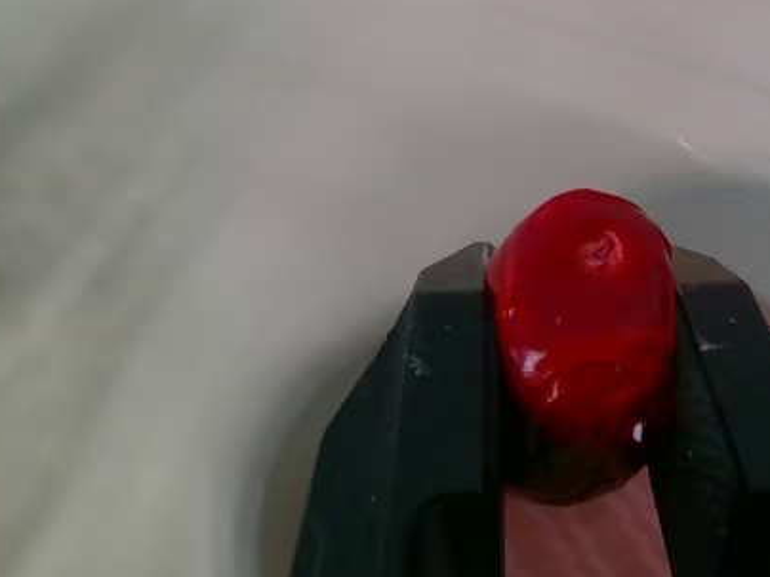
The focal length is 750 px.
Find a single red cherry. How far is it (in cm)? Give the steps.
Pixel: (584, 320)
Endpoints: (574, 191), (600, 493)
Size in the image = √((600 − 574)² + (493 − 191)²) = 303 px
Physical size ≈ 3.0 cm
Distance from the camera = focal length × physical size ÷ size in the image = 750 × 3.0 ÷ 303 = 7.4 cm
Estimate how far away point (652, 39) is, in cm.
30.3
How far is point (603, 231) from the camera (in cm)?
7.4
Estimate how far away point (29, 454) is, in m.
0.21
